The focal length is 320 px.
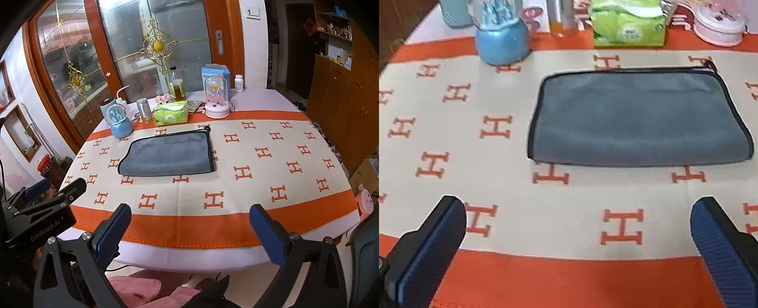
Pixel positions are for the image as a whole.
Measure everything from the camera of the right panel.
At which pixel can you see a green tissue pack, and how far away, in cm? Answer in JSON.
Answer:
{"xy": [627, 23], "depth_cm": 51.0}

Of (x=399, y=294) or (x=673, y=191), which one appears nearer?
(x=399, y=294)

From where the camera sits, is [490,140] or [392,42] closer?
[490,140]

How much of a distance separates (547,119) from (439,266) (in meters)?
0.35

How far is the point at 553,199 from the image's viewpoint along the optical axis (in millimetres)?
381

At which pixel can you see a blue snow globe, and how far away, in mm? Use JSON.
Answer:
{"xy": [502, 26], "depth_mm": 499}

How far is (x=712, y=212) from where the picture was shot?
4.09 inches

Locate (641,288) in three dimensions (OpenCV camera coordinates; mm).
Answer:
(76, 143, 305)

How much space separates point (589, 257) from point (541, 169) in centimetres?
13.3

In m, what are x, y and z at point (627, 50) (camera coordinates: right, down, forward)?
(0.109, -0.190, 0.548)

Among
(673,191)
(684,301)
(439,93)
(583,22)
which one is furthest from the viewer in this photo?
(583,22)

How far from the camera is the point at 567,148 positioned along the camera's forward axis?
0.39 metres

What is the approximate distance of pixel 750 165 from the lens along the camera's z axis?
0.38 meters

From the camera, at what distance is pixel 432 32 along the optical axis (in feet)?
2.17

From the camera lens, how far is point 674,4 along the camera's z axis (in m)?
0.64

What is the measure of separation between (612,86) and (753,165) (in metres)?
0.24

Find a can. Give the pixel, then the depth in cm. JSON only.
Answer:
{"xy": [559, 7], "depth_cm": 54.6}

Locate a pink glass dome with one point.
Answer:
(722, 0)

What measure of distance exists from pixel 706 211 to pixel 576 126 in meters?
0.33

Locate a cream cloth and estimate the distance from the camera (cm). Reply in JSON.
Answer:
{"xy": [679, 218], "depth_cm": 34.8}

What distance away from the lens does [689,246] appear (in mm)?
326

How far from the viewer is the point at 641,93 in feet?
1.52

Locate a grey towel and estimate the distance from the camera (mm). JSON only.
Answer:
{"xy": [639, 117], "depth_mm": 431}
